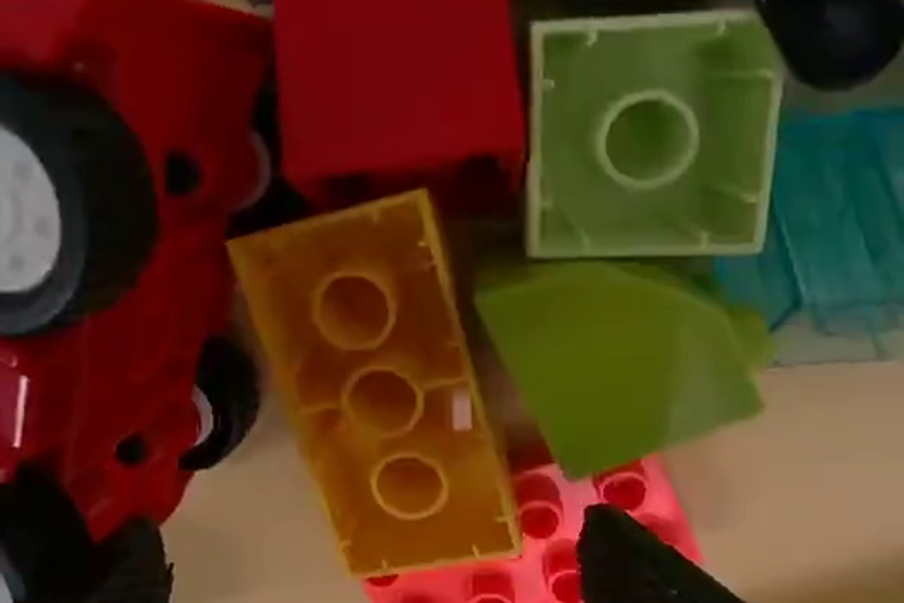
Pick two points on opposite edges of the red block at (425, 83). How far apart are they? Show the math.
True size: about 3.2 cm
Endpoints: (281, 98), (517, 75)
Size in pixels = sqrt((517 - 281)^2 + (98 - 75)^2) = 237 px
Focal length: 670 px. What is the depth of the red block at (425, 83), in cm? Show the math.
Depth = focal length * true size / size in pixels = 670 * 3.2 / 237 = 9.0 cm
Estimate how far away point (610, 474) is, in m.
0.120
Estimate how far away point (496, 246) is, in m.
0.110
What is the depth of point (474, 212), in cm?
10.9
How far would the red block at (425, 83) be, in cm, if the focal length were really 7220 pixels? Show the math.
Depth = focal length * true size / size in pixels = 7220 * 3.2 / 237 = 97.5 cm
